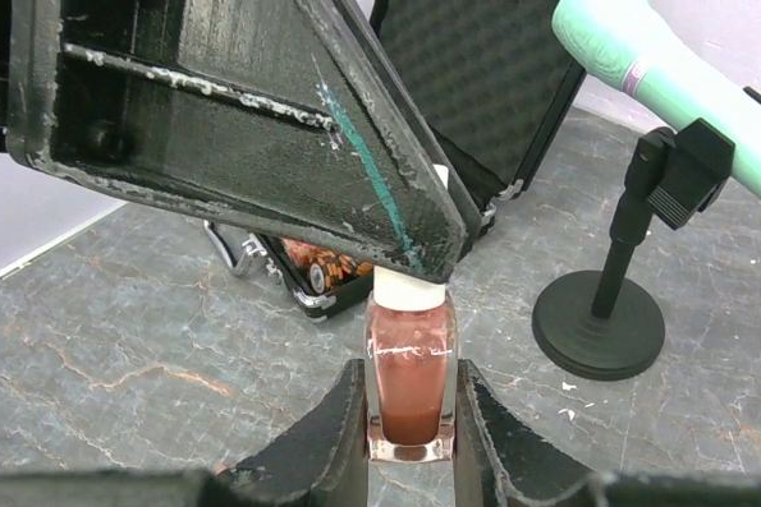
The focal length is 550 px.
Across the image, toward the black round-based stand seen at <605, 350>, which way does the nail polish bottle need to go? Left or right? Right
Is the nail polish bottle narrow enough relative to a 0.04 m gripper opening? Yes
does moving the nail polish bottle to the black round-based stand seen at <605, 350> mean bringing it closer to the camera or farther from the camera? Farther
